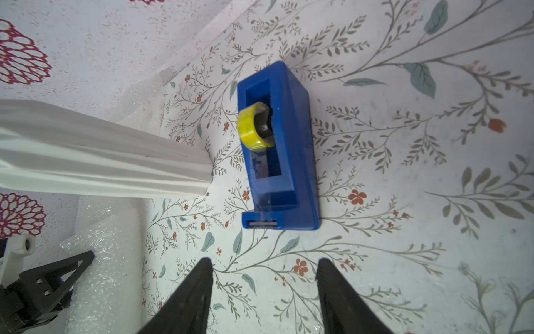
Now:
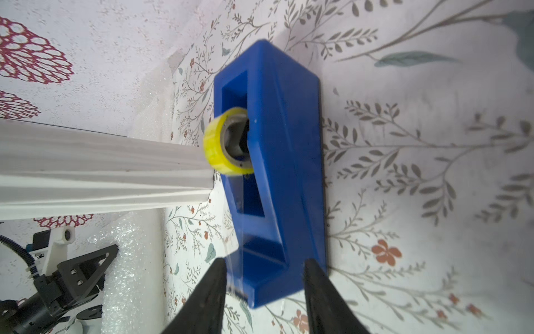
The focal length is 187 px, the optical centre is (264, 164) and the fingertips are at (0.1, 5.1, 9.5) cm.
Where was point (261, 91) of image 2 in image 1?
[282, 91]
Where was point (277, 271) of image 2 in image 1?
[292, 208]
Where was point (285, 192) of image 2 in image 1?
[295, 157]
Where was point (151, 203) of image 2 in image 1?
[160, 190]
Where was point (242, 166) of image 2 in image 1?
[265, 141]
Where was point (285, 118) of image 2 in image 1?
[294, 110]
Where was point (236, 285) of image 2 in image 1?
[265, 217]
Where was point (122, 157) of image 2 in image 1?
[142, 144]
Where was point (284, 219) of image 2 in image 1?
[295, 174]
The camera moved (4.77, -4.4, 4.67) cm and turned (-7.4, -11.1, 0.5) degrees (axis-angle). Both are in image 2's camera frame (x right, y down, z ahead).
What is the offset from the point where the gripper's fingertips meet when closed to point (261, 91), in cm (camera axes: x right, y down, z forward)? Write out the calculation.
Match in image 1: (282, 91)
Lens distortion: small
Corrected for the turn = (282, 91) rotated by (7.4, 11.1, -0.5) degrees = (321, 57)
Disparity in x = 321 − 261 = 60 px
Pixels from centre = 321 − 264 = 57 px
Depth = (focal length × move right − pixels from centre × move ahead) / disparity = (187 × 4.77 − 57 × 4.67) / 60 = (891.99 − 266.19) / 60 = 625.8 / 60 = 10.4 cm
Right of the camera ≈ -0.2 cm
Down from the camera ≈ -3.7 cm
Offset = (right, down, depth) − fingertips = (-0.2, -3.7, 10.4) − (0.1, 5.1, 9.5) = (-0.3, -8.8, 0.9) cm
Between the fingers? no
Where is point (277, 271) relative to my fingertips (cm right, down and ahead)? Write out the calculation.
Match in image 1: (292, 208)
Lens distortion: small
Corrected for the turn = (292, 208) rotated by (7.4, 11.1, -0.5) degrees = (330, 184)
Disparity in y = 184 − 271 = -87 px
Pixels from centre = 184 − 164 = 20 px
Depth = (focal length × move down − pixels from centre × move ahead) / disparity = (187 × (-4.4) − 20 × 4.67) / (-87) = (-822.8 − 93.4) / (-87) = -916.2 / (-87) = 10.5 cm
Right of the camera ≈ 0.7 cm
Down from the camera ≈ 5.6 cm
Offset = (right, down, depth) − fingertips = (0.7, 5.6, 10.5) − (0.1, 5.1, 9.5) = (0.6, 0.5, 1.0) cm
Between the fingers? maybe
